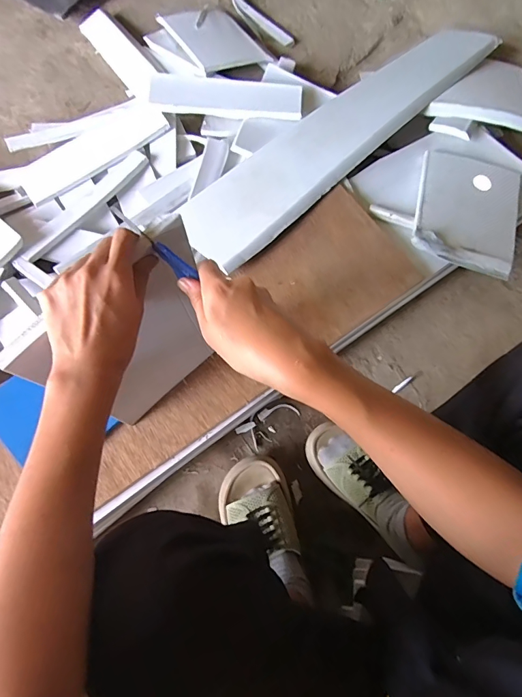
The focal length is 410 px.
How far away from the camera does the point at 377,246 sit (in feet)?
2.064

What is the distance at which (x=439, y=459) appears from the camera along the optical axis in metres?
0.261

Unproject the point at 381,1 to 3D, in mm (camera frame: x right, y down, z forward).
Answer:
(272, -784, 929)

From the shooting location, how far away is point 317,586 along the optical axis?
582 millimetres

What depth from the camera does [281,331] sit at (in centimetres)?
28.4

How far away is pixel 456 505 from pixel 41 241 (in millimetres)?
711

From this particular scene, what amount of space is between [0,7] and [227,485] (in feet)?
3.740

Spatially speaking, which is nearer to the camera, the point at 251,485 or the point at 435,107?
the point at 251,485

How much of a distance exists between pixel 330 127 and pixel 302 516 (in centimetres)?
66.6

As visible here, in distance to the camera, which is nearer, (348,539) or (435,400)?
(348,539)

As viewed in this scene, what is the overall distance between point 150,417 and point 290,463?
0.740 feet

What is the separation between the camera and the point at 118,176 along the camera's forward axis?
2.432 ft

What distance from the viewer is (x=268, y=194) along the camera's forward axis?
2.194 feet

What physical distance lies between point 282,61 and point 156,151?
32.4cm

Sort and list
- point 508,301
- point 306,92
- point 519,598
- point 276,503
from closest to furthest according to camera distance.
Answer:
point 519,598
point 276,503
point 508,301
point 306,92

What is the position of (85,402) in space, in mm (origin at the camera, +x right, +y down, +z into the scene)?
(-118, 36, 276)

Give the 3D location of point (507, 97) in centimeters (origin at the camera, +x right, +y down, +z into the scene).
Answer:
(48.9, -49.9, 81.5)

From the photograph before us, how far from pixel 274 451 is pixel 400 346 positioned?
0.900ft

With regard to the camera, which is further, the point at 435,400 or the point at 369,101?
the point at 369,101

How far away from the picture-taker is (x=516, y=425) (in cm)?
30.1

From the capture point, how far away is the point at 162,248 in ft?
1.092

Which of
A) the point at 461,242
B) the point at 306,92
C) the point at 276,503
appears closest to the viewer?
the point at 276,503

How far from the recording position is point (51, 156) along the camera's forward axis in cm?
78.8
